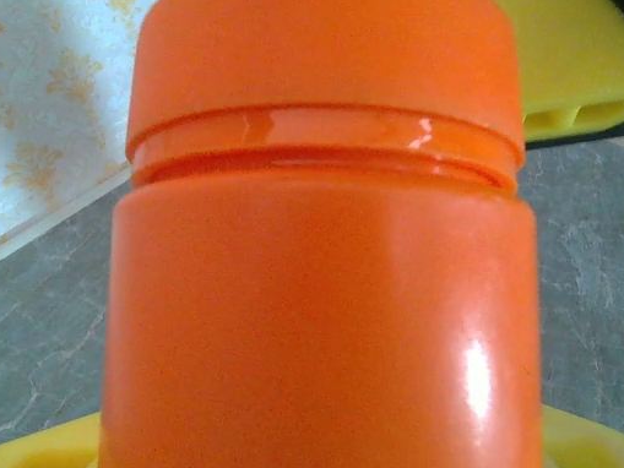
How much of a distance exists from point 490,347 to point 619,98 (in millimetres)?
71

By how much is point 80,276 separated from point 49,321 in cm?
4.7

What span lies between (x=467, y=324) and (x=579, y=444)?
3.3 cm

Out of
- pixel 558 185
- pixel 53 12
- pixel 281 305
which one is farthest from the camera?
pixel 558 185

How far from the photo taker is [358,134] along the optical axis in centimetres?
5.0

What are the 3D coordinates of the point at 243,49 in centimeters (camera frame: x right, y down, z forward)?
(-0.7, -2.0, 5.1)

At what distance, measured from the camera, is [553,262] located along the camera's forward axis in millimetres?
420

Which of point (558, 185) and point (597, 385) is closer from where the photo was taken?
point (597, 385)

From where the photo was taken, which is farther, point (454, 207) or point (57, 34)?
point (57, 34)

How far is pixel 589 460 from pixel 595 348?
1.143 ft

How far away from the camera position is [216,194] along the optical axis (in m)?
0.05

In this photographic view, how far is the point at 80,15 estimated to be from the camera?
1.420 ft

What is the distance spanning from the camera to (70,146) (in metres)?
0.48

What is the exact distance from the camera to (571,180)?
1.639 feet

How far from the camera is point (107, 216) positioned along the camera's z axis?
463mm

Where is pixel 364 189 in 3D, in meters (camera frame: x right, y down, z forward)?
(0.005, -0.004, 0.049)

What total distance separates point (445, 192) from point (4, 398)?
1.254 ft

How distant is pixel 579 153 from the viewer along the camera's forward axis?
1.750 feet

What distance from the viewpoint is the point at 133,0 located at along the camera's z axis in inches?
18.39

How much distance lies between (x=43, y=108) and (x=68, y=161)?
5.9 cm

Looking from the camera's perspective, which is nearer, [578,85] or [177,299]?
[177,299]

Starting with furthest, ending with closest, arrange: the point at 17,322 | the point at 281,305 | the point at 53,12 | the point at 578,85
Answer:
the point at 53,12 → the point at 17,322 → the point at 578,85 → the point at 281,305

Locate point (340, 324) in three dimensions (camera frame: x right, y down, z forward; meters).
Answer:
(0.003, 0.009, 0.048)
